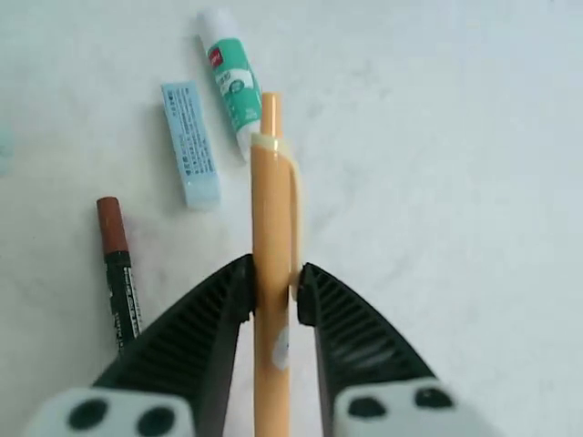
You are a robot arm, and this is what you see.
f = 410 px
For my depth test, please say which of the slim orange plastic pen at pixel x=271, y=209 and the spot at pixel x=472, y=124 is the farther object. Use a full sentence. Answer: Of the slim orange plastic pen at pixel x=271, y=209 and the spot at pixel x=472, y=124, the one with the larger depth is the spot at pixel x=472, y=124.
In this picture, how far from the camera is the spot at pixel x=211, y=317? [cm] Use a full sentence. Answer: The distance from the camera to the spot at pixel x=211, y=317 is 11.1 cm.
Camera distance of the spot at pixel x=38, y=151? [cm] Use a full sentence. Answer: The spot at pixel x=38, y=151 lies at roughly 20.6 cm from the camera.
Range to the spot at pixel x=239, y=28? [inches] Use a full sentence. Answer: The distance between the lens and the spot at pixel x=239, y=28 is 10.5 in.
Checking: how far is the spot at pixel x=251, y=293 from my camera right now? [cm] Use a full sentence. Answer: The camera is separated from the spot at pixel x=251, y=293 by 13.7 cm.
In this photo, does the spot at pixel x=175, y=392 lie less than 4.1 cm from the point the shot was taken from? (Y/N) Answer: N
